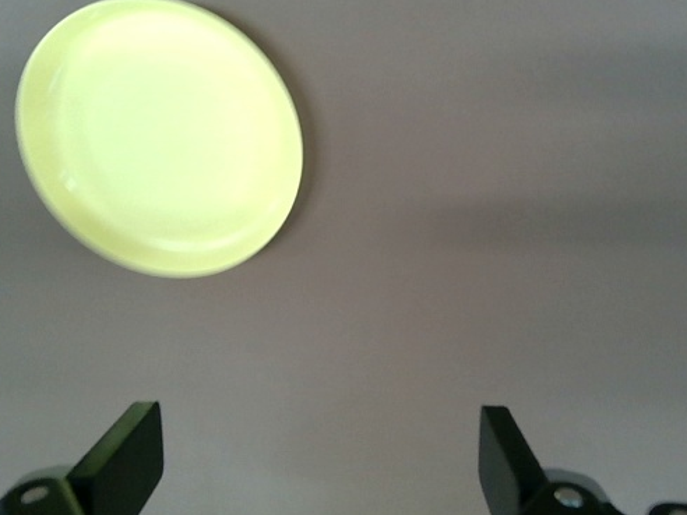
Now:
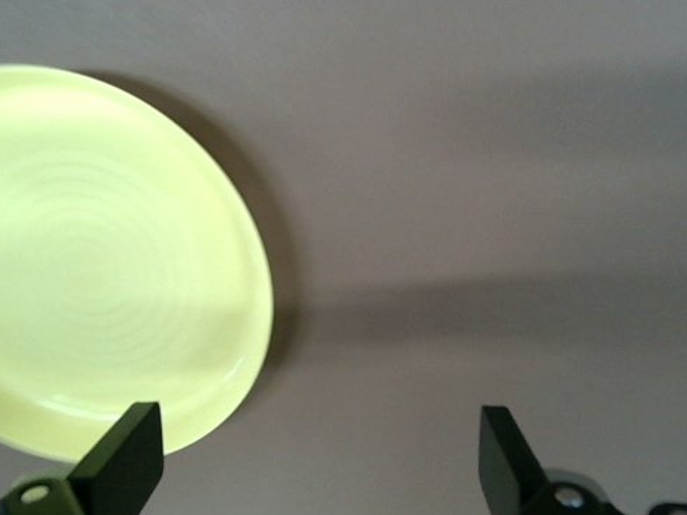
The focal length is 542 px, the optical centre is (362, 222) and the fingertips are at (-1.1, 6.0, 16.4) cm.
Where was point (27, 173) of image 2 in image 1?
[137, 72]
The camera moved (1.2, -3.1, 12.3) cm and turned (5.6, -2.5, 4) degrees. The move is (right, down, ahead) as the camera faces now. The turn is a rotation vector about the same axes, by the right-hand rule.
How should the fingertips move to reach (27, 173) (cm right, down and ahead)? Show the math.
Same point in image 1: (137, 72)
Lens distortion: small
Without the rotation = (137, 72) rotated by (-5.6, 2.5, -4) degrees = (161, 144)
Parallax in x = 161 − 27 = 134 px
Pixels from centre = 161 − 362 = -201 px
Depth = (focal length × move right − pixels from centre × move ahead) ÷ parallax = (542 × 1.2 − (-201) × 12.3) ÷ 134 = (650.4 − (-2472.3)) ÷ 134 = 3122.7 ÷ 134 = 23.3 cm
Right of the camera ≈ -14.6 cm
Down from the camera ≈ -2.1 cm
Offset = (right, down, depth) − fingertips = (-14.6, -2.1, 23.3) − (-1.1, 6.0, 16.4) = (-13.5, -8.1, 6.9) cm
Between the fingers? no
